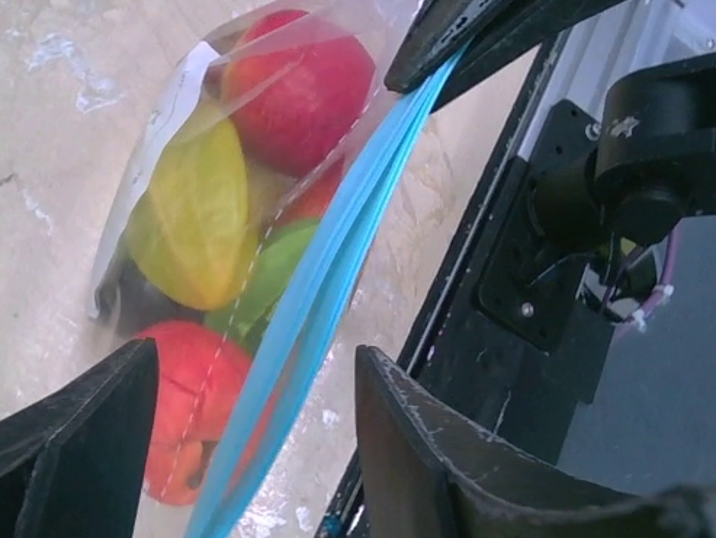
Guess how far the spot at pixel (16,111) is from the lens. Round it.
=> 34 centimeters
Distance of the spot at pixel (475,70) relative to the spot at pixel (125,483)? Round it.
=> 13 centimeters
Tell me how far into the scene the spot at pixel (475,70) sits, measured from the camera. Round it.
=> 16 centimeters
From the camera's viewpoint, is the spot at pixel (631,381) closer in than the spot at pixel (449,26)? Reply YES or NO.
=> NO
